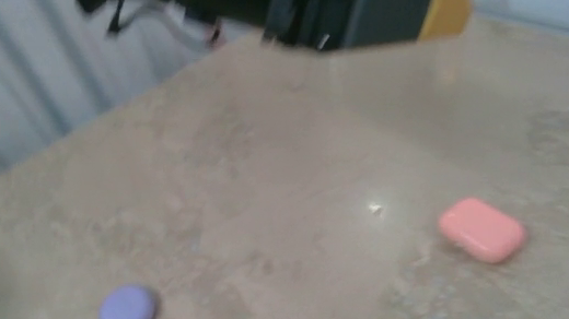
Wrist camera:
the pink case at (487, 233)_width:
5.8 cm
